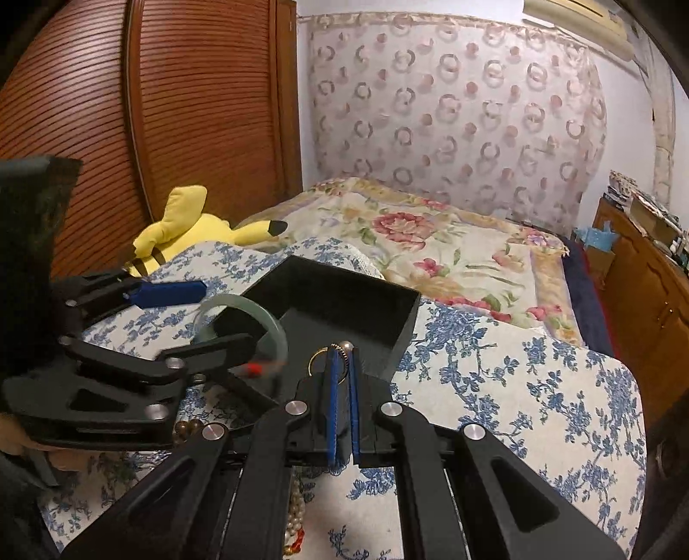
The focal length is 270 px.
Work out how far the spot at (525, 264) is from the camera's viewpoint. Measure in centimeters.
83.4 centimeters.
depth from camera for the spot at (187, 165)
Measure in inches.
Around 29.6 inches.
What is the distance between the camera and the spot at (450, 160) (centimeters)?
It's 164.4 centimeters away.
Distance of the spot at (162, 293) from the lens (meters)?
It's about 0.151 meters away.
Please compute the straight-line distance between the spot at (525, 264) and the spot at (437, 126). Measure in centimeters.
Straight line: 128.0 centimeters.
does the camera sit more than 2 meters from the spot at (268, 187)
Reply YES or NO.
NO
